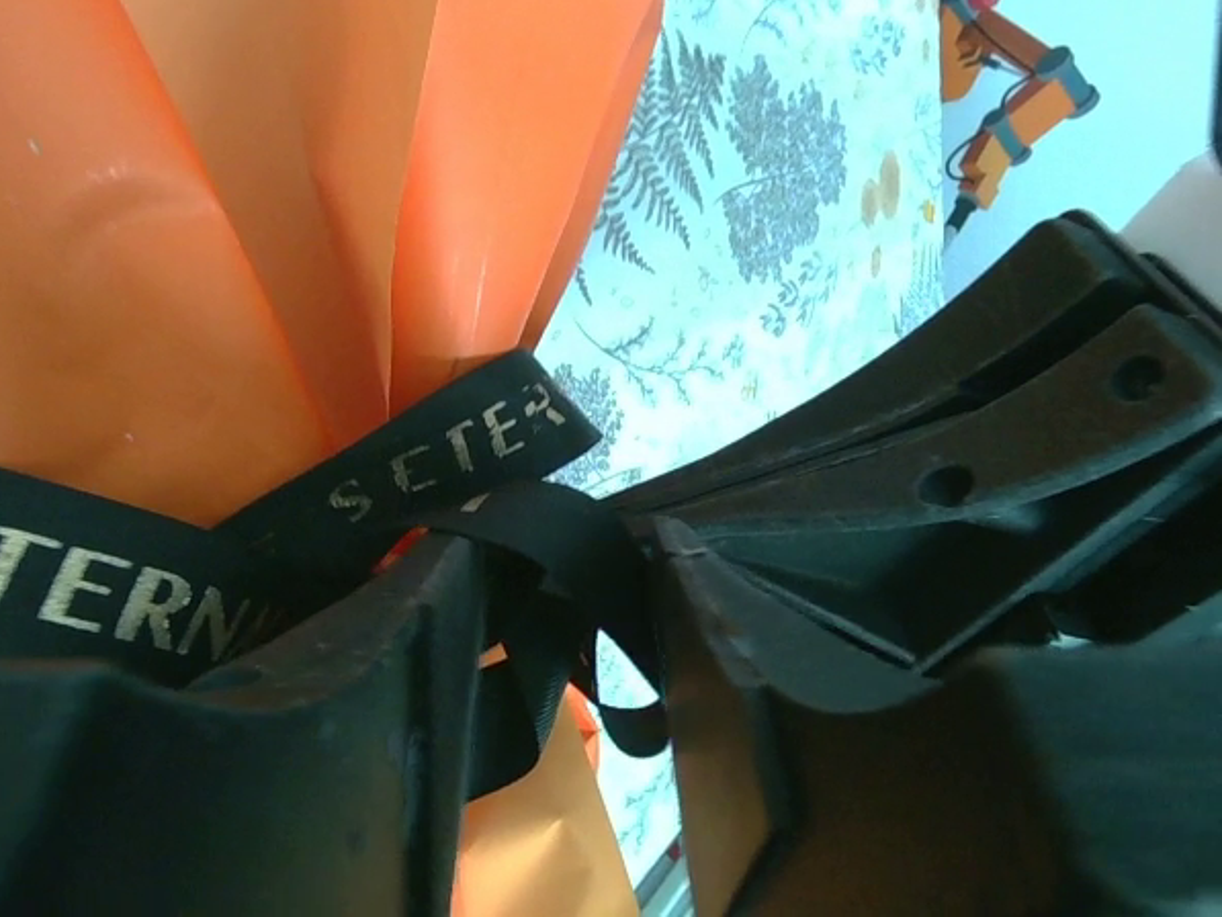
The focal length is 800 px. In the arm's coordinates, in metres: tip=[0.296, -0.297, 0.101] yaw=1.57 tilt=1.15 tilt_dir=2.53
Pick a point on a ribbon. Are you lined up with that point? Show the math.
Ribbon: at (445, 459)
Where the gripper would land if lowered vertically: (565, 528)
Offset right in the picture ≈ -0.020 m
Offset up in the picture ≈ 0.014 m
Picture right, in the arm's axes = (cos(yaw), sin(yaw)) = (cos(1.57), sin(1.57)) = (0.001, 1.000)
Picture up, in the arm's axes = (-sin(yaw), cos(yaw)) = (-1.000, 0.001)
Move = offset right * picture right + offset up * picture up = -0.020 * (0.001, 1.000) + 0.014 * (-1.000, 0.001) = (-0.014, -0.020) m
Target = tip + move = (0.296, -0.297) + (-0.014, -0.020) = (0.282, -0.317) m
Distance to move = sqrt((-0.014)^2 + (-0.020)^2) = 0.024 m
Lined up (within 0.02 m)? 0.024 >= 0.02, so no
